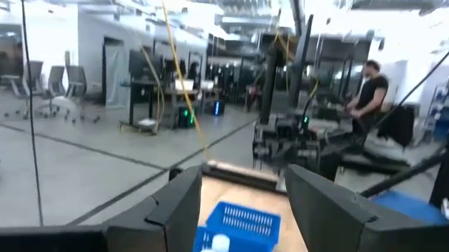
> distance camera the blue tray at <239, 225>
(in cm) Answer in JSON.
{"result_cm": 57.7}
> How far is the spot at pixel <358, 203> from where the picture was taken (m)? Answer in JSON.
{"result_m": 0.068}
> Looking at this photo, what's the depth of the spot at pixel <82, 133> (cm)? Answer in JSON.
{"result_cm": 405.7}
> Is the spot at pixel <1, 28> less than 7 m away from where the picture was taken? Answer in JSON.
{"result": true}
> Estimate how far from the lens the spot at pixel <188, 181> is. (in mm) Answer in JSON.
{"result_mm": 86}
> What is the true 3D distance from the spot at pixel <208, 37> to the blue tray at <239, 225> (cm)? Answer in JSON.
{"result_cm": 517.7}
